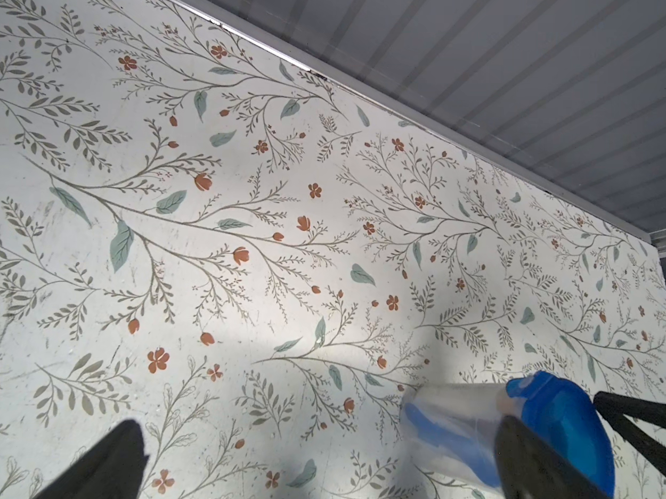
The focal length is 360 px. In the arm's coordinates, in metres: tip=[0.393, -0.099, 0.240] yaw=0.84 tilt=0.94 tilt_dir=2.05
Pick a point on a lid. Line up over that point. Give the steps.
Lid: pixel (559, 415)
Where the gripper would land: (191, 404)
Gap right in the image ≈ 0.209 m
Gap up in the image ≈ -0.005 m
Image right, in the arm's axes = (cos(yaw), sin(yaw)) = (cos(0.84), sin(0.84)) = (0.667, 0.745)
Image up, in the arm's axes = (-sin(yaw), cos(yaw)) = (-0.745, 0.667)
Move = gap right × image right + gap up × image up = 0.209 × (0.667, 0.745) + (-0.005) × (-0.745, 0.667) = (0.143, 0.152) m
New position = tip + move = (0.393, -0.099) + (0.143, 0.152) = (0.536, 0.053) m
Length of the move = √(0.143² + 0.152²) = 0.209 m
Lined up already (within 0.02 m)? 0.209 ≥ 0.02, so no
